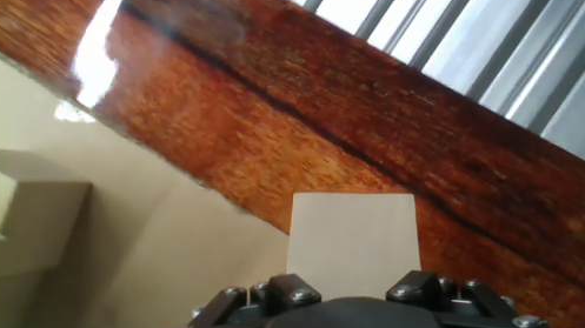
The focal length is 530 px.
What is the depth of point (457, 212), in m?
0.315
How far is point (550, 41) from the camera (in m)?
0.314
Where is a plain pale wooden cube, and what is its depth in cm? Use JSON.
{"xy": [33, 191], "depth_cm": 31.5}
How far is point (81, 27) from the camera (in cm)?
37.7
